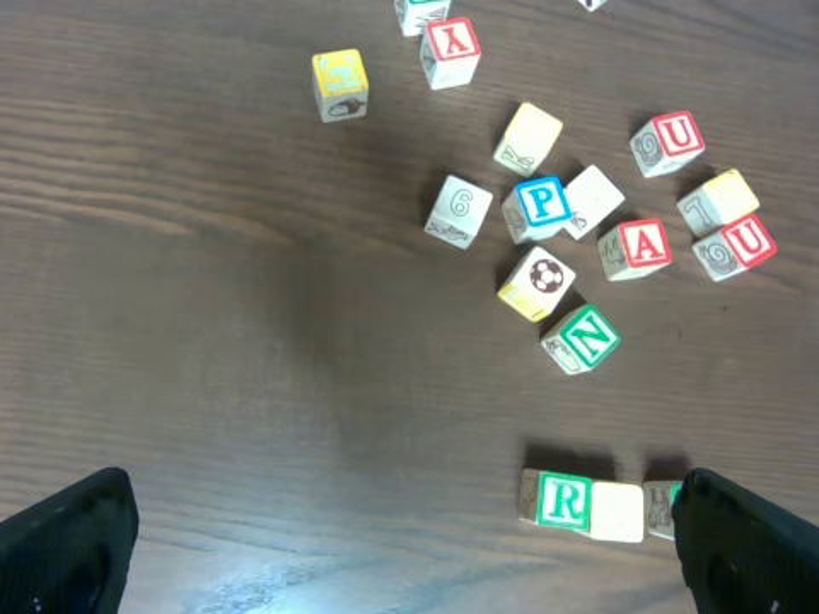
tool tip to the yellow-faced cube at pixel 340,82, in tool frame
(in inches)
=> Left: 1.4 inches / up: 1.8 inches / forward: 11.6 inches.
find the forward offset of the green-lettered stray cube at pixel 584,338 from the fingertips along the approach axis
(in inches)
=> 8.3 inches.
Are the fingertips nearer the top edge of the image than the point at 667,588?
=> Yes.
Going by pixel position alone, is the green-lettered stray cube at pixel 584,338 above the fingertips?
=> Yes.
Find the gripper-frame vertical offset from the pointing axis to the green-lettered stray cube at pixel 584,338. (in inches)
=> Down: 3.4 inches.
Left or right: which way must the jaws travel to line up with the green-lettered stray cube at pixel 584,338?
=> Right.
